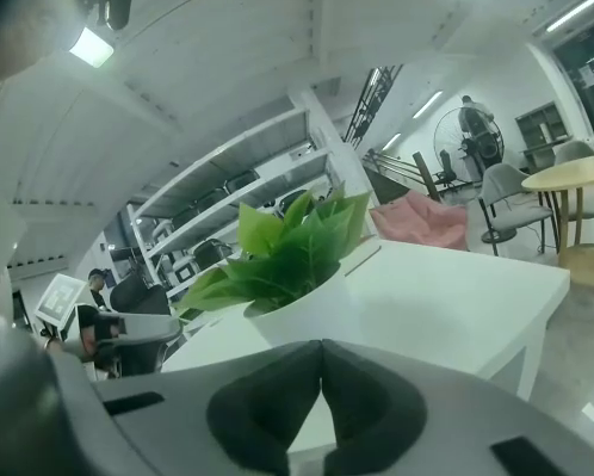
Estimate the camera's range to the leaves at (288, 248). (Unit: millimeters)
141
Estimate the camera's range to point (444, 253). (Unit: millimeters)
271
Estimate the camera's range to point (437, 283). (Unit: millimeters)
202
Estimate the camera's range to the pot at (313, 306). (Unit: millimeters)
127
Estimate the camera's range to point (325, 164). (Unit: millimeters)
1594
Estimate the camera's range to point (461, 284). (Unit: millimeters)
167
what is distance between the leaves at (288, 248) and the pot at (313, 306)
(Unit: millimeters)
48
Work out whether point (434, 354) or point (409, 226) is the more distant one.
point (409, 226)
